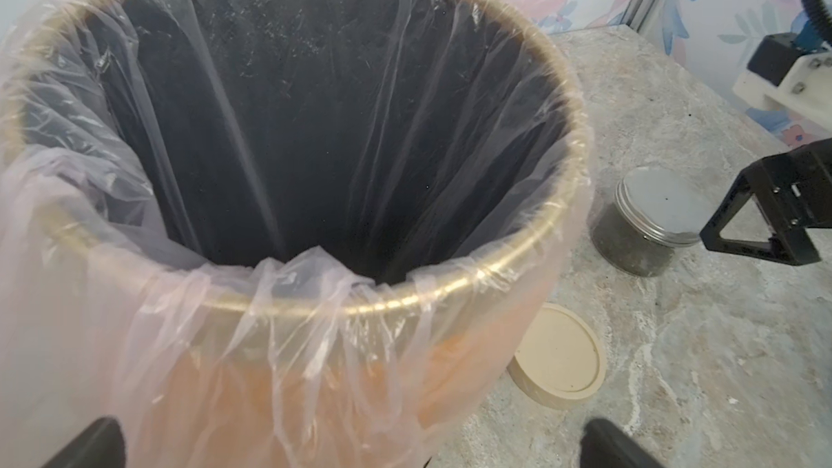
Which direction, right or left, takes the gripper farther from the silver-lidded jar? left
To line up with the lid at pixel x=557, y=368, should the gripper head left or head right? right
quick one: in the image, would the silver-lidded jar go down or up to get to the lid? down
